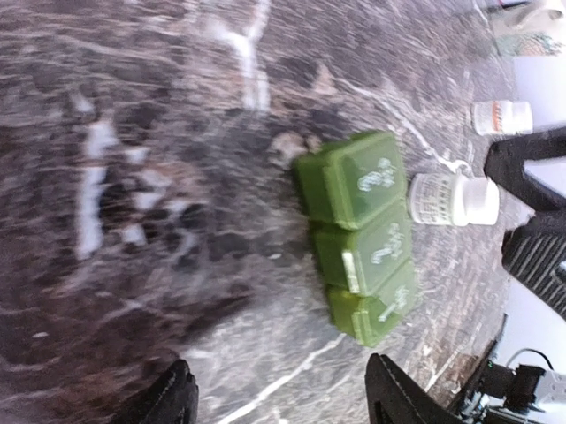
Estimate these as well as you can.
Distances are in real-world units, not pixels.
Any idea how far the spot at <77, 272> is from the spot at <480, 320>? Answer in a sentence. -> Measured point to point, the spot at <77, 272> and the spot at <480, 320> are 0.465 meters apart.
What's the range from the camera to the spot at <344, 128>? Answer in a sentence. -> The camera is separated from the spot at <344, 128> by 0.130 meters.
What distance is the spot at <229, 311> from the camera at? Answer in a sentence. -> In camera coordinates, the spot at <229, 311> has a depth of 0.104 meters.
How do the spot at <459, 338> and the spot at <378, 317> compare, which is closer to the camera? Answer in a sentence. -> Measured from the camera, the closer of the spot at <459, 338> and the spot at <378, 317> is the spot at <378, 317>.
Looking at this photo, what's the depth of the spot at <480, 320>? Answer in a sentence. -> Relative to the camera, the spot at <480, 320> sits at a depth of 0.347 meters.
